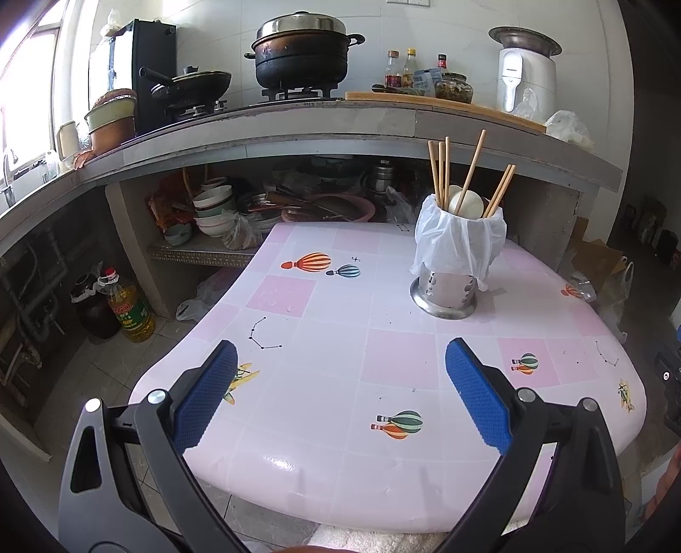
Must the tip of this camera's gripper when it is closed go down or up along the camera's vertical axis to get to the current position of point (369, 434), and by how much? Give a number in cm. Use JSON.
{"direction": "down", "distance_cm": 13.4}

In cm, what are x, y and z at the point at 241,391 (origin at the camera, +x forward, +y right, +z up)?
(26.7, -11.8, -14.3)

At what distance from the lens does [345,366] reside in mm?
315

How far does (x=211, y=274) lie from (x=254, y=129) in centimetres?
90.3

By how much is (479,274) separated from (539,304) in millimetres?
208

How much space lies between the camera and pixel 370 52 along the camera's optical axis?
0.738 m

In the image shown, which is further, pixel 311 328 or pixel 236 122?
pixel 236 122

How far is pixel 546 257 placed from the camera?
0.580 m

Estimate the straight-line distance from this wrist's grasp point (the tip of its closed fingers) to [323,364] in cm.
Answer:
20.5

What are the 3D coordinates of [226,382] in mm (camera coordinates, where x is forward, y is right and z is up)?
(91, -47, -45)

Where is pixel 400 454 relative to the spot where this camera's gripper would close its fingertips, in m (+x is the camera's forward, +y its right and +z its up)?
(0.078, 0.058, -0.148)

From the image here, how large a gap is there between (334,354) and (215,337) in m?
0.172

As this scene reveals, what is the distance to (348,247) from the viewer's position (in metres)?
0.549

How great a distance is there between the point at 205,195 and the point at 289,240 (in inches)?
20.09

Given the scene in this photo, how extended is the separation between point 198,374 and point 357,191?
3.108 feet

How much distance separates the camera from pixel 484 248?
30.7 cm

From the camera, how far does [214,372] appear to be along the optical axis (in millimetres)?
84

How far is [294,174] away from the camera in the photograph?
36.24 inches

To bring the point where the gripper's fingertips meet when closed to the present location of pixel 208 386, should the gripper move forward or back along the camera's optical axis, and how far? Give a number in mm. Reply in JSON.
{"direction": "back", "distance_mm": 52}

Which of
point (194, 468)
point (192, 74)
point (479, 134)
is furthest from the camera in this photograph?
point (192, 74)

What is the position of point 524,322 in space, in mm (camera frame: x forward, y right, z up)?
(361, 310, -89)

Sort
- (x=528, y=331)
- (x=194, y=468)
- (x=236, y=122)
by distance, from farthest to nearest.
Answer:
(x=236, y=122) > (x=528, y=331) > (x=194, y=468)

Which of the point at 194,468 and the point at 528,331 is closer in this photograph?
the point at 194,468

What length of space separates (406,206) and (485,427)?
75.1 centimetres

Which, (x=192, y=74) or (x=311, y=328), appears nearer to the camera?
(x=311, y=328)

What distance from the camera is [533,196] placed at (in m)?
0.556

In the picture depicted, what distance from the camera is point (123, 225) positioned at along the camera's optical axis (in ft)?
2.391
